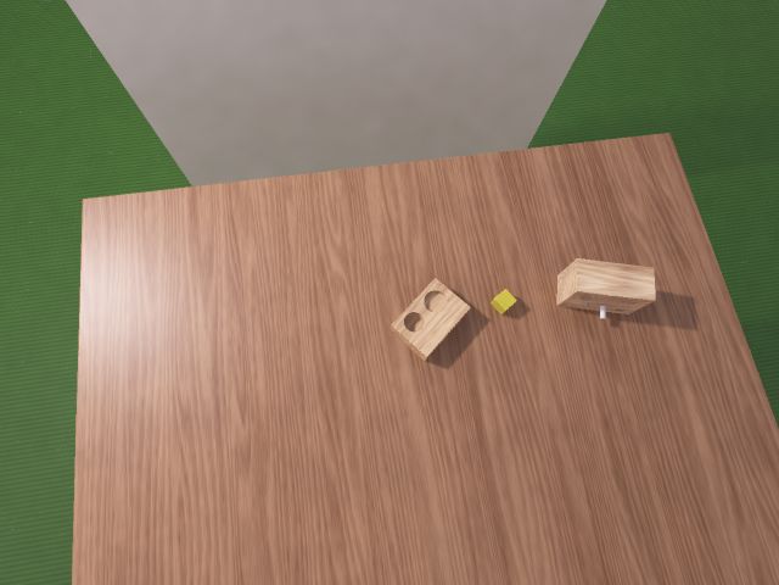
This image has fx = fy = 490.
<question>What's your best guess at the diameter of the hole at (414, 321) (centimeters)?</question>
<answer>2.4</answer>
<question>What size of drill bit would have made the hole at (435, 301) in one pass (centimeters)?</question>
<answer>2.8</answer>
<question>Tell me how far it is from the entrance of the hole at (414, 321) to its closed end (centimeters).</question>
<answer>1.4</answer>
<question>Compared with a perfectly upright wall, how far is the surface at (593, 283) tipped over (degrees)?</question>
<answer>90</answer>
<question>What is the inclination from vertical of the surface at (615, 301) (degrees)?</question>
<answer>1</answer>
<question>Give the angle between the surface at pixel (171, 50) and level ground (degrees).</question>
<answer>90</answer>
